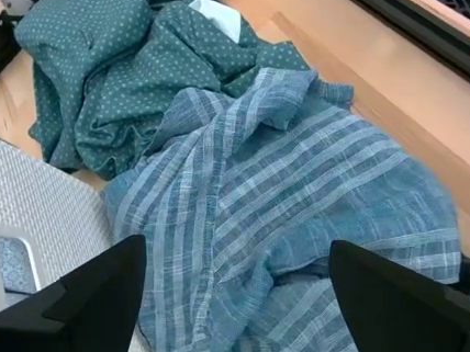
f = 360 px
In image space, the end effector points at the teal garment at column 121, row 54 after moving up.
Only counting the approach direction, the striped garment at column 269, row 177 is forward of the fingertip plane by 182 millimetres.
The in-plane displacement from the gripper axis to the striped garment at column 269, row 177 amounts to 41 millimetres to the right and 35 millimetres down.
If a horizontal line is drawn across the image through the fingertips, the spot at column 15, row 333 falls below it.
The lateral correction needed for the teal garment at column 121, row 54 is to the left.
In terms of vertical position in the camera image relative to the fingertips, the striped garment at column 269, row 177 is further up.
